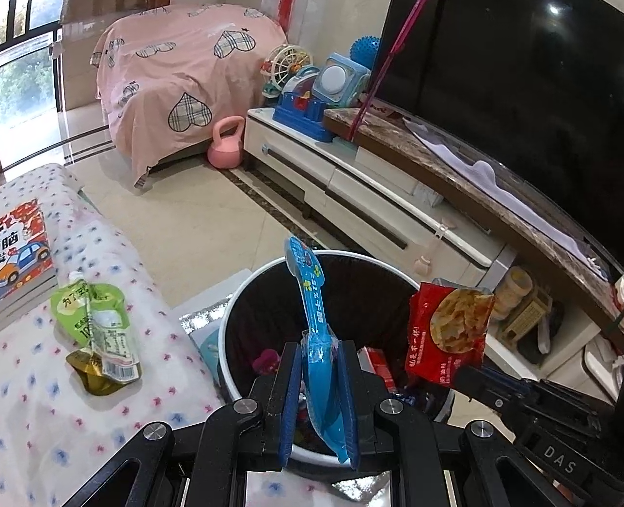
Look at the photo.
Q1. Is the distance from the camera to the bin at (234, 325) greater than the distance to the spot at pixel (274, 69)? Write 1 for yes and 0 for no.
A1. 0

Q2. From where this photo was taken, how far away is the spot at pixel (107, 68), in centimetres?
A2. 117.5 cm.

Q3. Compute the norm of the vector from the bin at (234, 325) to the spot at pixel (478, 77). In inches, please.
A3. 37.1 in.

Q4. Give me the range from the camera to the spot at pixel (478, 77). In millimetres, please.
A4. 689 mm.

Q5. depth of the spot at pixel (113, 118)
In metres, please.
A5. 1.139 m.

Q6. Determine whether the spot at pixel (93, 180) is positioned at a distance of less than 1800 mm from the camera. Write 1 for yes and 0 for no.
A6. 1

